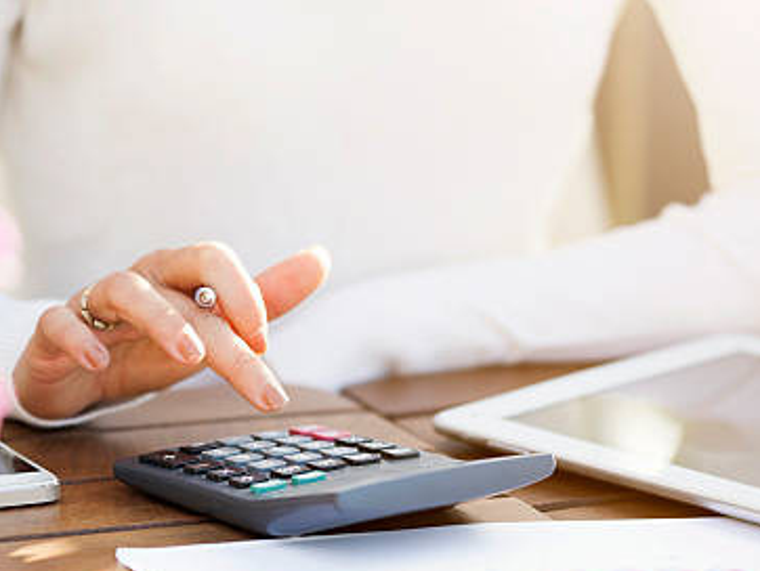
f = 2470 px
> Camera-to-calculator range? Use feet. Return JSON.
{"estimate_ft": 3.3}
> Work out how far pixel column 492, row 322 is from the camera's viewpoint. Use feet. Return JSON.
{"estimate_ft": 4.5}
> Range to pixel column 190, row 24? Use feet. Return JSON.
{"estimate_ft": 5.0}
